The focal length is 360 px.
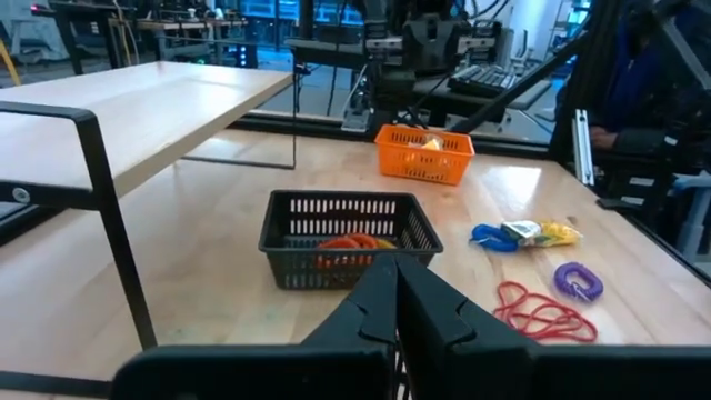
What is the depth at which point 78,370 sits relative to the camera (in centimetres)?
24.7

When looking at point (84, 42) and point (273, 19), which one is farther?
point (273, 19)

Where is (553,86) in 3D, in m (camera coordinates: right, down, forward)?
(0.441, -0.265, 0.805)

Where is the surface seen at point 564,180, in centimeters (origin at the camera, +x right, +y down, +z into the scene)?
(36.6, -4.1, 63.2)

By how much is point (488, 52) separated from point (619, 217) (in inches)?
12.01

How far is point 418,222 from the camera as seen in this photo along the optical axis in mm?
367

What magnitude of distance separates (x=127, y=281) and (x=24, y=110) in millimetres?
91

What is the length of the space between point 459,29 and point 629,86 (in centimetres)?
53.3

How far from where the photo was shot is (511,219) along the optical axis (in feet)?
1.605

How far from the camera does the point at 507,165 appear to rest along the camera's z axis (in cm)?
68.4

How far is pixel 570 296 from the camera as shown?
353 millimetres

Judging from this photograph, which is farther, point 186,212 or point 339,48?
point 339,48

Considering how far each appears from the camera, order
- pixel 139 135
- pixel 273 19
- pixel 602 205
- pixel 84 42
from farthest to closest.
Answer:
pixel 273 19, pixel 84 42, pixel 602 205, pixel 139 135

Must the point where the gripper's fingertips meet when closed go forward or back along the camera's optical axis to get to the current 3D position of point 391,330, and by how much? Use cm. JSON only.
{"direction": "back", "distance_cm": 4.7}

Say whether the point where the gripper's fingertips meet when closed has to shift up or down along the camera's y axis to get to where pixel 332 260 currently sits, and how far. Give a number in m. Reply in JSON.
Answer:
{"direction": "down", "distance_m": 0.030}

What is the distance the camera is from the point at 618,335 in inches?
12.28

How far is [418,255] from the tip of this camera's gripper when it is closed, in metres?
0.209

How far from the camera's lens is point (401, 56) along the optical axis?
494 millimetres

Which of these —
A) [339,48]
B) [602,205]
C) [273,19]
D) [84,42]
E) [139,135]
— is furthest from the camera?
[273,19]

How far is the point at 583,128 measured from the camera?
2.153 feet

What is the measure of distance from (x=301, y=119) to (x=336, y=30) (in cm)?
52.2

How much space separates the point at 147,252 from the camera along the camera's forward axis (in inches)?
14.48

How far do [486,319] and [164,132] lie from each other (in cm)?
24.9

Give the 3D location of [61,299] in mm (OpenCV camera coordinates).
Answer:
(-253, 82, 303)

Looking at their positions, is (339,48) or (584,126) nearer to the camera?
(584,126)

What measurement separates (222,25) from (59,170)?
164.80 inches

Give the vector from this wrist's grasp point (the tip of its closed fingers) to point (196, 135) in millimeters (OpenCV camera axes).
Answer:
(-126, -68, 147)
